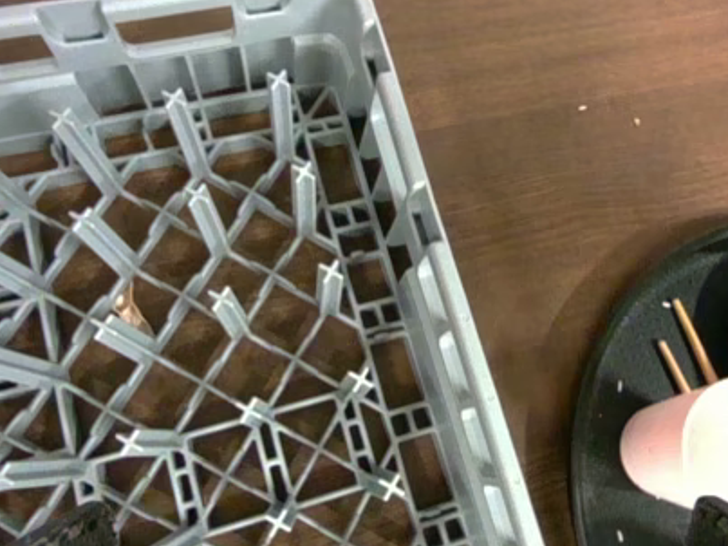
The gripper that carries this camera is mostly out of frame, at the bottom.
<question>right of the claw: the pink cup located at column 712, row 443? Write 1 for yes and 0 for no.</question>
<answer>1</answer>
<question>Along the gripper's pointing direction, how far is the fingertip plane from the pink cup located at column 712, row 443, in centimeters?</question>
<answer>17 centimeters.</answer>
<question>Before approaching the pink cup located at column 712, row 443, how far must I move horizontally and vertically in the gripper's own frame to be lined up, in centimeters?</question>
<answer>Right by 16 centimeters; down by 12 centimeters.</answer>
